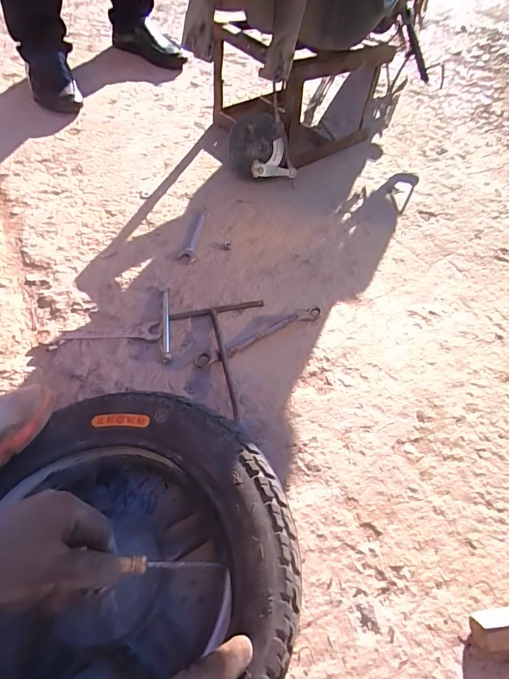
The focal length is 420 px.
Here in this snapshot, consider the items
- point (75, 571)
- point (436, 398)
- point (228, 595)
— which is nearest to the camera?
point (75, 571)

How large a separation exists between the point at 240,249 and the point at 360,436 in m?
0.403

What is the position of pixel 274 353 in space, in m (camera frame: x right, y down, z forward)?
(0.030, 0.022, 0.631)

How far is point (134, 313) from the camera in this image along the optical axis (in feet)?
2.196

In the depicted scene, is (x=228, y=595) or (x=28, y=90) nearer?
(x=228, y=595)

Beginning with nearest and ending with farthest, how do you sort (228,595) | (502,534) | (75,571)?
(75,571) < (228,595) < (502,534)

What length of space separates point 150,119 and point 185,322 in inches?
24.55

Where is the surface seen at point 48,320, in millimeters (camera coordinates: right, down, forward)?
(-326, -30, 658)

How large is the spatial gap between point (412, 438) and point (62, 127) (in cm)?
101.5

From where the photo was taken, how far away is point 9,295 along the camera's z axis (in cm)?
67.8

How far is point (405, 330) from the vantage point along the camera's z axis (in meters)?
0.680

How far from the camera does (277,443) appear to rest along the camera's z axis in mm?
559

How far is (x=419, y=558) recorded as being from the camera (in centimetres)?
48.1

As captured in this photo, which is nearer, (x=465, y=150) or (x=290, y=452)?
(x=290, y=452)

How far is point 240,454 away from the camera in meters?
0.429

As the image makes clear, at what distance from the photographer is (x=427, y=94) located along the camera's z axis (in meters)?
1.169

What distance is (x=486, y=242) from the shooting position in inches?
32.01

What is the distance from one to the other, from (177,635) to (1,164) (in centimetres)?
91.0

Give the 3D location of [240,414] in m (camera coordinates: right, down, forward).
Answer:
(-0.019, 0.105, 0.581)

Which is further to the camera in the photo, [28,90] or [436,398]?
[28,90]

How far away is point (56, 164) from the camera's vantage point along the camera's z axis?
34.81 inches

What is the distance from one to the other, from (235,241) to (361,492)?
492mm

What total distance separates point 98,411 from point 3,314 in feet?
0.976
